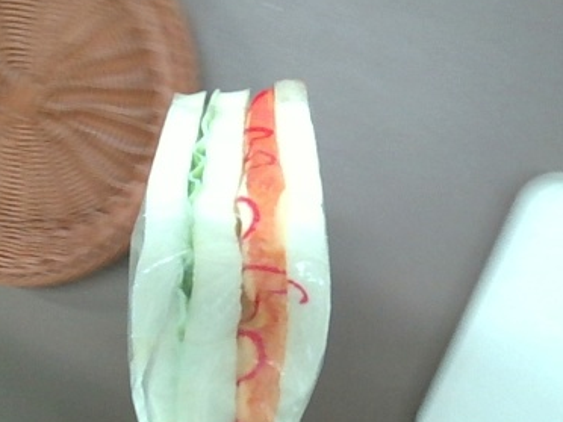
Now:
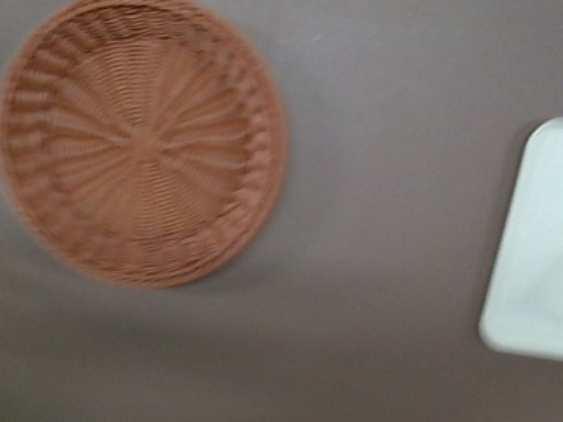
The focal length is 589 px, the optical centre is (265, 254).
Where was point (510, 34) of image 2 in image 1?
[525, 50]
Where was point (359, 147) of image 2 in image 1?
hidden
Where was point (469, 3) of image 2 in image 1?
[478, 0]
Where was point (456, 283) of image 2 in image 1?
[395, 361]
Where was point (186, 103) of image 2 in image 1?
[86, 56]
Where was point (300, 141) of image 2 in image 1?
hidden
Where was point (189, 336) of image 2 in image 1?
[45, 355]
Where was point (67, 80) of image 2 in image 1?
out of view
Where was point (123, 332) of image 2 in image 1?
out of view
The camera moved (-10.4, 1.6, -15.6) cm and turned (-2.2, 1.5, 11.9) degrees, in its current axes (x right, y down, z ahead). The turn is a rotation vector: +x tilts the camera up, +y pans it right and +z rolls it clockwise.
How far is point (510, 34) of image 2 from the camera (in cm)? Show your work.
In image 1: (525, 50)
Lens distortion: small
Corrected for the turn = (525, 50) rotated by (2.2, -1.5, -11.9) degrees = (461, -22)
Shift in y = -22 - 34 = -56 px
Pixels from centre = -22 - 254 = -276 px
Depth = (focal length · move down - pixels from centre · move ahead) / shift = (589 · 1.6 - (-276) · (-15.6)) / (-56) = (942.4 - 4305.6) / (-56) = -3363.2 / (-56) = 60.1 cm
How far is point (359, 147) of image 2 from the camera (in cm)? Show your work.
In image 1: hidden, so can't triangulate
Estimated depth ≈ 63.9 cm
